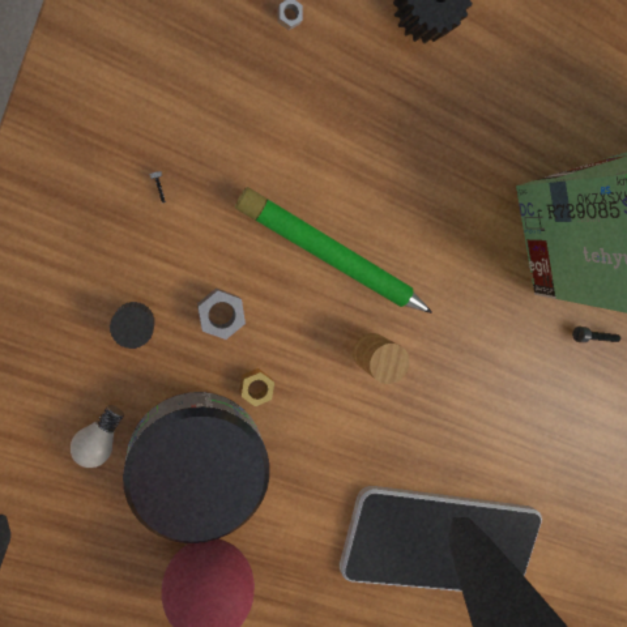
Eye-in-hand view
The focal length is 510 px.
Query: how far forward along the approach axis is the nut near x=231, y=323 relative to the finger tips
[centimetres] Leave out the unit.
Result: 18.8
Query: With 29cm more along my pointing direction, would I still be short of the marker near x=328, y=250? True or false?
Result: False
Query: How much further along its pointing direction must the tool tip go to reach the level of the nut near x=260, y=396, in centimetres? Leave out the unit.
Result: 18.4
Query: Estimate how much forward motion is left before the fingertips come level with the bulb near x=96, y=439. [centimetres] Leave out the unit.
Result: 15.0
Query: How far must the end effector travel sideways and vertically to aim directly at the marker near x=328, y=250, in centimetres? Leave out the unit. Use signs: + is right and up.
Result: (+4.6, +0.6)
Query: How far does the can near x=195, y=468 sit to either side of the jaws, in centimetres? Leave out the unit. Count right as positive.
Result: -3.1
